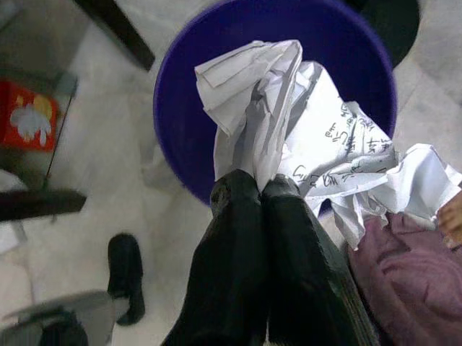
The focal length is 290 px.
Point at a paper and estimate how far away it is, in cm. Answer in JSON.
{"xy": [283, 118], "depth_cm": 11.0}
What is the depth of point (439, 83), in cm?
60.7
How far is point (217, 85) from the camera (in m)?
0.126
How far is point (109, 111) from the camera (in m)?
0.622
